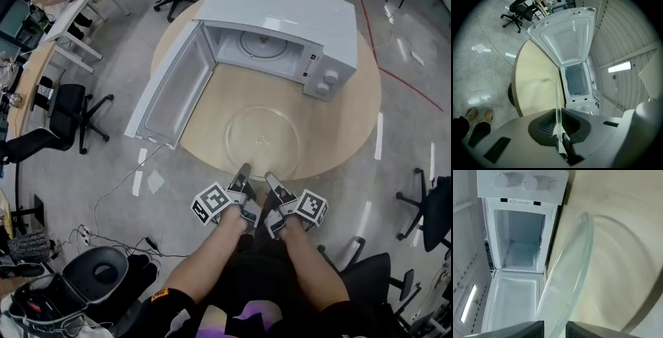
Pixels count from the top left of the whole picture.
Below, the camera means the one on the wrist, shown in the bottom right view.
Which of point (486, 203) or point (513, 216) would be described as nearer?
point (486, 203)

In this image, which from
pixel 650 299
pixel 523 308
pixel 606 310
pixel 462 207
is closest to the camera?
pixel 650 299

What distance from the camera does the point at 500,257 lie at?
45.2 centimetres

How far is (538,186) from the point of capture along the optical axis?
0.27 metres

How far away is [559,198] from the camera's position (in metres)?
0.30

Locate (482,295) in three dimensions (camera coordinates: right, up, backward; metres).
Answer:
(-3.080, -1.655, -3.711)

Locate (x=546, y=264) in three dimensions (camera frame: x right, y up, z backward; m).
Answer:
(-0.059, -0.052, -0.533)

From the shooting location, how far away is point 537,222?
23.78 inches

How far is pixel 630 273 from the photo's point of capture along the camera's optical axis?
0.327 feet

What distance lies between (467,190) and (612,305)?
392.7 cm

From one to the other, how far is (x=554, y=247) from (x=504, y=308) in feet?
1.03

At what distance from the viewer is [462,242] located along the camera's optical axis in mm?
2520

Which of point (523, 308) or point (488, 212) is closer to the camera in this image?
point (488, 212)

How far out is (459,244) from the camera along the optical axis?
237.7 centimetres

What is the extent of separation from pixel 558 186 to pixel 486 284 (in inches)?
197.99

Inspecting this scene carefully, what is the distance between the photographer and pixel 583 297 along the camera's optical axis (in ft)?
0.63

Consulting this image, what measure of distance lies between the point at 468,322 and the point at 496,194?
415.3 centimetres
